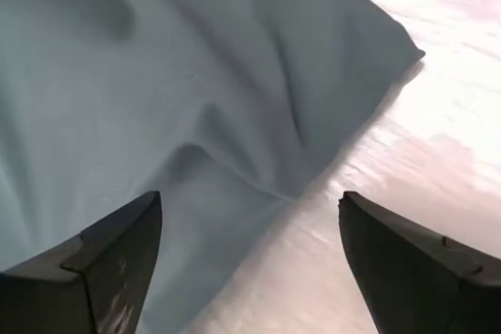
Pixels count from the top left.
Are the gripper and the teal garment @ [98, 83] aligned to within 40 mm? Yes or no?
no

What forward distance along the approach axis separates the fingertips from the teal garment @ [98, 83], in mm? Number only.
82

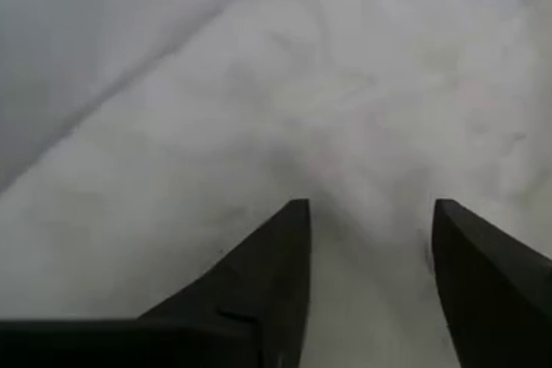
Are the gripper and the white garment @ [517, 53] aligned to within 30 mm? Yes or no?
no

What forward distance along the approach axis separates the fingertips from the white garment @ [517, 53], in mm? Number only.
46

